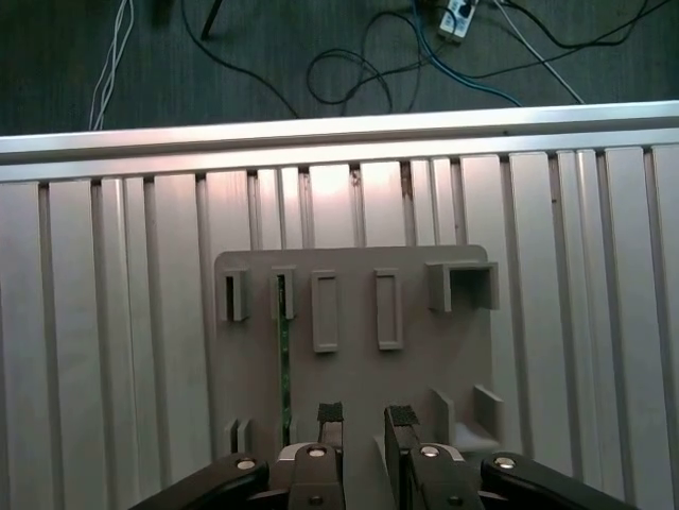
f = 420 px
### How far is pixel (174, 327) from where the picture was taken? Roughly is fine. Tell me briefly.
About 0.32 m from the camera.

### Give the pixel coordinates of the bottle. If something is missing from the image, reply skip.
skip

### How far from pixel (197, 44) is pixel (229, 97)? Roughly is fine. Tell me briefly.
Somewhere around 0.18 m.

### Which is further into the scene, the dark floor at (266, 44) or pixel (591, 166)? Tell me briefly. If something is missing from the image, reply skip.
Looks like the dark floor at (266, 44).

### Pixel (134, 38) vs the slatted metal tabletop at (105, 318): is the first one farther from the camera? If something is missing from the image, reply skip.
yes

